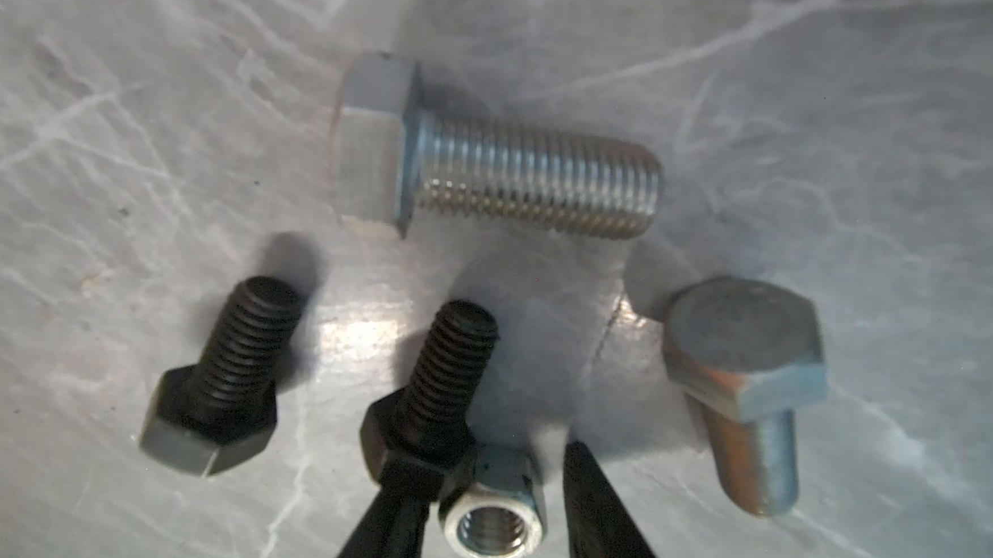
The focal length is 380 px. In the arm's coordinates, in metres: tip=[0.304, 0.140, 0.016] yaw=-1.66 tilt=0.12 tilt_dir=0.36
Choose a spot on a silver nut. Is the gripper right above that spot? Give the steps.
Silver nut: at (498, 528)
Going straight down, the gripper lands at: (492, 462)
Error right in the picture ~ 0.002 m
Error up in the picture ~ -0.014 m
Picture right, in the arm's axes = (cos(yaw), sin(yaw)) = (cos(-1.66), sin(-1.66)) = (-0.089, -0.996)
Picture up, in the arm's axes = (-sin(yaw), cos(yaw)) = (0.996, -0.089)
Move = error right * picture right + error up * picture up = 0.002 * (-0.089, -0.996) + (-0.014) * (0.996, -0.089) = (-0.014, -0.001) m
New position = tip + move = (0.304, 0.140) + (-0.014, -0.001) = (0.290, 0.139) m
Distance to move = sqrt((-0.014)**2 + (-0.001)**2) = 0.014 m
Lined up (within 0.02 m)? 0.014 < 0.02, so yes
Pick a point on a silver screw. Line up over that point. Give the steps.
Silver screw: at (748, 381)
Going straight down, the gripper lands at: (492, 462)
Error right in the picture ~ 0.043 m
Error up in the picture ~ 0.040 m
Picture right, in the arm's axes = (cos(yaw), sin(yaw)) = (cos(-1.66), sin(-1.66)) = (-0.089, -0.996)
Picture up, in the arm's axes = (-sin(yaw), cos(yaw)) = (0.996, -0.089)
Move = error right * picture right + error up * picture up = 0.043 * (-0.089, -0.996) + 0.040 * (0.996, -0.089) = (0.036, -0.046) m
New position = tip + move = (0.304, 0.140) + (0.036, -0.046) = (0.340, 0.094) m
Distance to move = sqrt(0.036**2 + (-0.046)**2) = 0.058 m
Lined up before the move (within 0.02 m)? 0.058 >= 0.02, so no
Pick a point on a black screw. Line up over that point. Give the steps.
Black screw: at (430, 386)
Going straight down, the gripper lands at: (492, 462)
Error right in the picture ~ -0.012 m
Error up in the picture ~ 0.029 m
Picture right, in the arm's axes = (cos(yaw), sin(yaw)) = (cos(-1.66), sin(-1.66)) = (-0.089, -0.996)
Picture up, in the arm's axes = (-sin(yaw), cos(yaw)) = (0.996, -0.089)
Move = error right * picture right + error up * picture up = -0.012 * (-0.089, -0.996) + 0.029 * (0.996, -0.089) = (0.030, 0.009) m
New position = tip + move = (0.304, 0.140) + (0.030, 0.009) = (0.334, 0.149) m
Distance to move = sqrt(0.030**2 + 0.009**2) = 0.031 m
Lined up before the move (within 0.02 m)? 0.031 >= 0.02, so no
